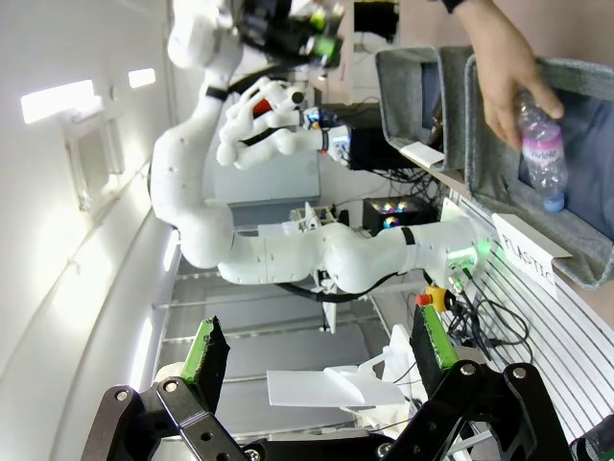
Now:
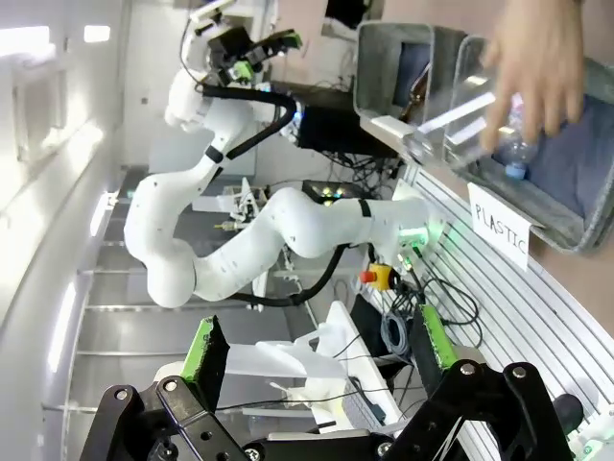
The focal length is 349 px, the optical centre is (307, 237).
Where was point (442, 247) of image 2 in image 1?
[491, 265]
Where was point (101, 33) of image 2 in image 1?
[146, 76]
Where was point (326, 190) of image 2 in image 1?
[387, 206]
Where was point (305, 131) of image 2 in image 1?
[354, 154]
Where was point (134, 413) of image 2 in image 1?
on the gripper
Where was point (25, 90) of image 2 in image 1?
[78, 143]
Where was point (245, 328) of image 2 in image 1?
[320, 352]
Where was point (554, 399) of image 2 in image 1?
[602, 419]
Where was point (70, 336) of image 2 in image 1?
[149, 369]
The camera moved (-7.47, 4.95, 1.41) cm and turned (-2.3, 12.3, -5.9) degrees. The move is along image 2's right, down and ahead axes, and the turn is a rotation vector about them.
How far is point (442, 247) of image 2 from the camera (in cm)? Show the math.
Same point in image 1: (491, 265)
Lens distortion: too large to triangulate
Depth ≈ 83.3 cm
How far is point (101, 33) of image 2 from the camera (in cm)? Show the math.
Same point in image 1: (146, 76)
Lens distortion: too large to triangulate
Depth ≈ 307.5 cm
